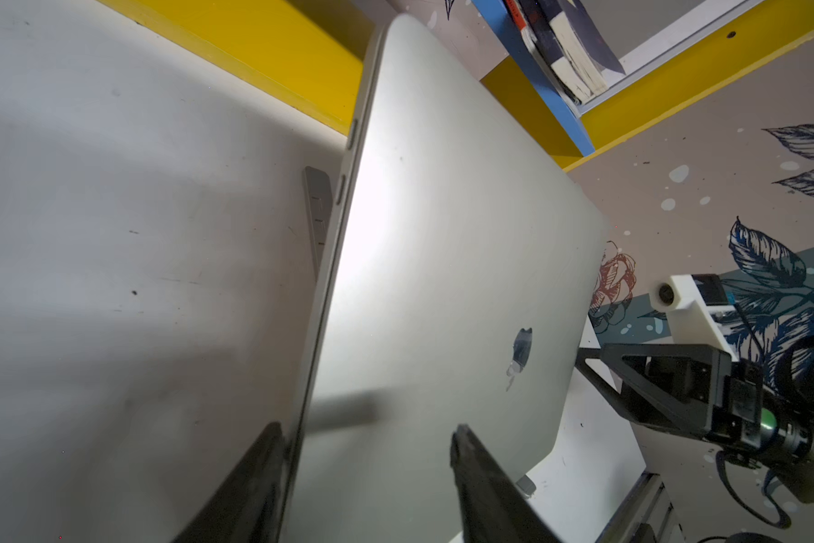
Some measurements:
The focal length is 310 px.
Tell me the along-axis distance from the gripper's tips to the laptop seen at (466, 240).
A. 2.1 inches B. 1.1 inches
A. 2.1 inches
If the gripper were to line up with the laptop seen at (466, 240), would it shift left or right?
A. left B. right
B. right
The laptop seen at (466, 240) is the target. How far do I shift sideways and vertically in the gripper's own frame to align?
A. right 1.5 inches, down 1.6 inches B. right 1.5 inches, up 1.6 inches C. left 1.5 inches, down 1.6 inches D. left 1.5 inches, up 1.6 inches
B. right 1.5 inches, up 1.6 inches
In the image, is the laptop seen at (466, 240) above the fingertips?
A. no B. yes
B. yes
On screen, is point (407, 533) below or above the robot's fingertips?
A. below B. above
A. below
